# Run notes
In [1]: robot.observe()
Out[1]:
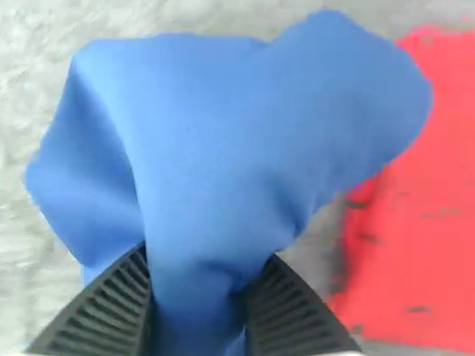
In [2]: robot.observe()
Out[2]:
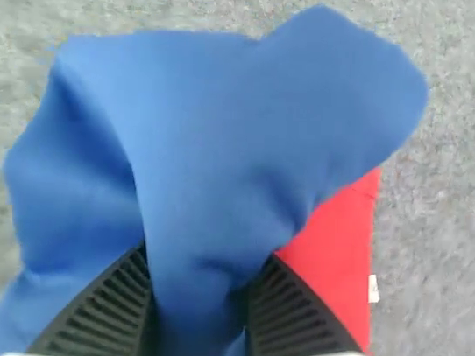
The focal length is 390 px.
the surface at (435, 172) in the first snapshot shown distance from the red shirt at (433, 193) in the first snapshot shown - 11 millimetres
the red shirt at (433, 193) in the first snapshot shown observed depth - 214 millimetres
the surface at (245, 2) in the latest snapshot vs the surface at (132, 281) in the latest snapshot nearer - the surface at (132, 281) in the latest snapshot
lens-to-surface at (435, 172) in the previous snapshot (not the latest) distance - 214 millimetres
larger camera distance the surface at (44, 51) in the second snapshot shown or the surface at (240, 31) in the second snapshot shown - the surface at (240, 31) in the second snapshot shown
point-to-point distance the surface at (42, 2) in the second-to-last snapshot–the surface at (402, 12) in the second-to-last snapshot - 216 millimetres
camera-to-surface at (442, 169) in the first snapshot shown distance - 214 millimetres
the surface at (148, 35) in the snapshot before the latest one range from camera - 238 millimetres
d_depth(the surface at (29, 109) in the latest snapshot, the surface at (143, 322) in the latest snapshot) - 102 millimetres
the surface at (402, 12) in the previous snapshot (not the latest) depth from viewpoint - 239 millimetres
